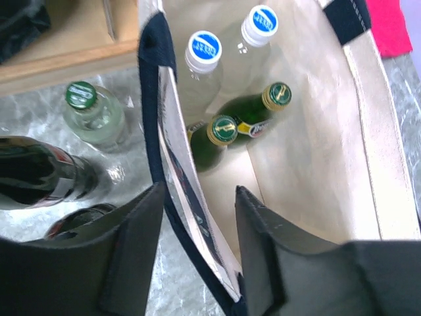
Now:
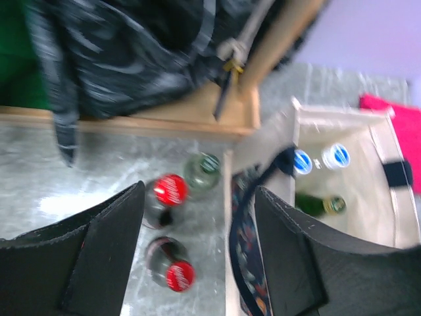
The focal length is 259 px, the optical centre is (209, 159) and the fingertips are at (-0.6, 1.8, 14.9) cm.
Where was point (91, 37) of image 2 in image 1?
out of view
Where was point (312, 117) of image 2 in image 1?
out of view
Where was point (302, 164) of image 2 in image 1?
[208, 50]
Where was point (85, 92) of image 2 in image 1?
out of view
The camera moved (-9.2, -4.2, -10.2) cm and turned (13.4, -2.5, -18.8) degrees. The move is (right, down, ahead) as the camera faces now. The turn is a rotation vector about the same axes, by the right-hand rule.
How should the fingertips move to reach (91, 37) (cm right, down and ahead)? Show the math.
In image 1: out of view, so can't triangulate
Estimated depth ≈ 19.1 cm
Right of the camera ≈ -8.8 cm
Down from the camera ≈ -9.2 cm
From the fingertips = (right, down, depth) - fingertips = (-8.8, -9.2, 19.1) - (-0.6, 1.8, 14.9) = (-8.2, -11.0, 4.2) cm
Would closing now pinch that exact spot? no
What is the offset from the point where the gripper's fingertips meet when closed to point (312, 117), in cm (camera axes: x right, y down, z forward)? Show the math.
In image 1: out of view, so can't triangulate
Estimated depth ≈ 32.0 cm
Right of the camera = (x - centre x) · depth / focal length = (312 - 209) · 32.0 / 259 = 12.7 cm
Down from the camera = (y - centre y) · depth / focal length = (117 - 159) · 32.0 / 259 = -5.2 cm
From the fingertips = (right, down, depth) - fingertips = (12.7, -5.2, 32.0) - (-0.6, 1.8, 14.9) = (13.3, -7.0, 17.1) cm
Would closing now pinch that exact spot? no
